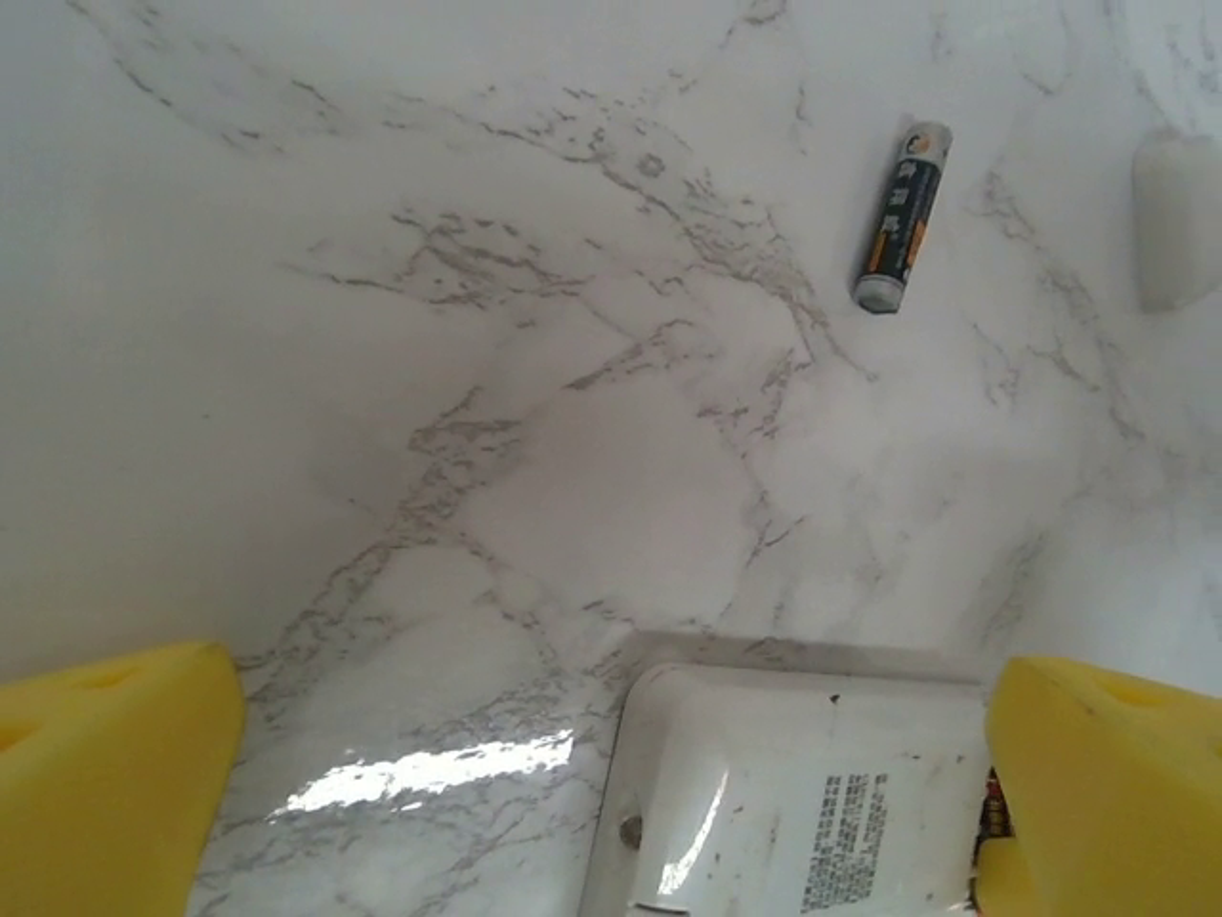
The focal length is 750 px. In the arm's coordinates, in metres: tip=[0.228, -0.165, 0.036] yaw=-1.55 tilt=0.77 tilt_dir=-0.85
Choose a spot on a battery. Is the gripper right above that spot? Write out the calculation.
Battery: pixel (909, 195)
Spot straight below the gripper: (511, 636)
Error right in the picture ≈ 0.090 m
Error up in the picture ≈ 0.082 m
Picture right, in the arm's axes = (cos(yaw), sin(yaw)) = (cos(-1.55), sin(-1.55)) = (0.021, -1.000)
Picture up, in the arm's axes = (-sin(yaw), cos(yaw)) = (1.000, 0.021)
Move = error right × picture right + error up × picture up = 0.090 × (0.021, -1.000) + 0.082 × (1.000, 0.021) = (0.084, -0.088) m
Goal = tip + move = (0.228, -0.165) + (0.084, -0.088) = (0.312, -0.253) m
Length of the move = √(0.084² + (-0.088)²) = 0.122 m
Lined up (within 0.02 m)? 0.122 ≥ 0.02, so no
